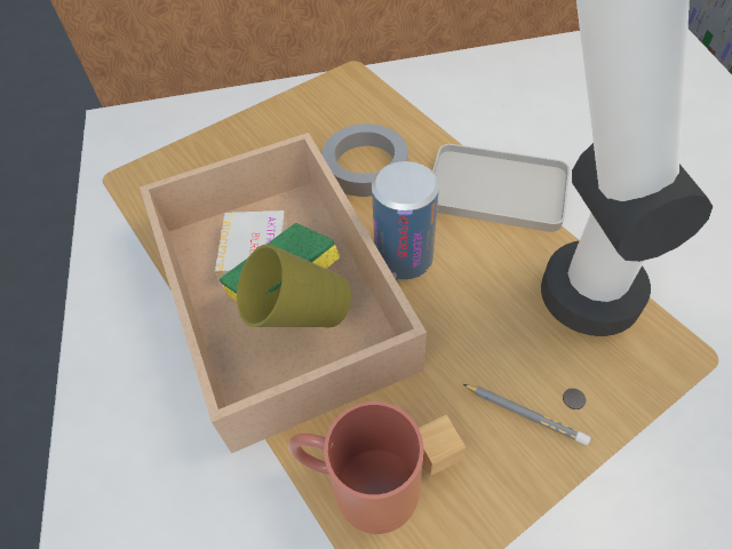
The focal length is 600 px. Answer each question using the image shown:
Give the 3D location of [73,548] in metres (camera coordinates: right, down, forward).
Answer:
(-0.251, 0.235, 0.514)

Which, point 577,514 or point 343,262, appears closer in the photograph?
point 577,514

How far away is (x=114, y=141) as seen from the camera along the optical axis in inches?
32.41

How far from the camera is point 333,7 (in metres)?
0.93

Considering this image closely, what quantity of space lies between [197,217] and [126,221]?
0.306 ft

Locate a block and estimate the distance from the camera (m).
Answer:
[440, 445], 0.518 m

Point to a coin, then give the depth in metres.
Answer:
(574,398), 0.571 metres

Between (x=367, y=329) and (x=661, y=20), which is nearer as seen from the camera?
(x=661, y=20)

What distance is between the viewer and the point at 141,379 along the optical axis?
607 mm

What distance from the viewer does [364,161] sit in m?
0.78

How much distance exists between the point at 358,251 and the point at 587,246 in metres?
0.23

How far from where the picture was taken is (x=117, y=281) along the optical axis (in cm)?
68.1

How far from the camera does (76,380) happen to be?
60.9 centimetres

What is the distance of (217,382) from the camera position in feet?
1.96

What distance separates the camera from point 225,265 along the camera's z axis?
649 millimetres

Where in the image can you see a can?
[405,217]

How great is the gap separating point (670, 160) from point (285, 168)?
1.397 ft

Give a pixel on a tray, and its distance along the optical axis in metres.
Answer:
(502, 187), 0.736 metres

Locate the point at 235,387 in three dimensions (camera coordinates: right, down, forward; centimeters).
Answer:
(-13.0, 11.2, 59.2)

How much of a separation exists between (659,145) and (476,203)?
1.018 feet

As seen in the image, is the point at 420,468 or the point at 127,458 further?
the point at 127,458
